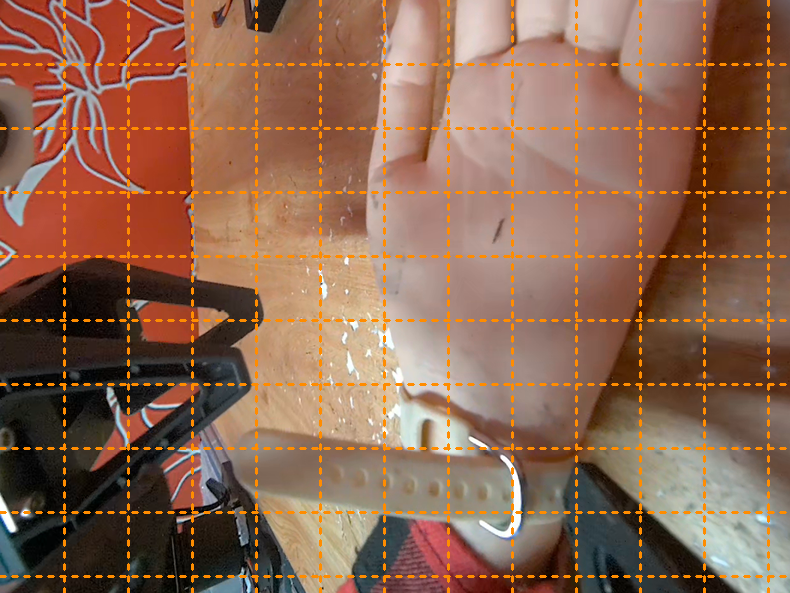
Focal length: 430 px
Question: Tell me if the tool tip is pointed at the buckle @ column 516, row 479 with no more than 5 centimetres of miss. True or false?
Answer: true

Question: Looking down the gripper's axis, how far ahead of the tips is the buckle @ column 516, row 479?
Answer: 0.8 centimetres

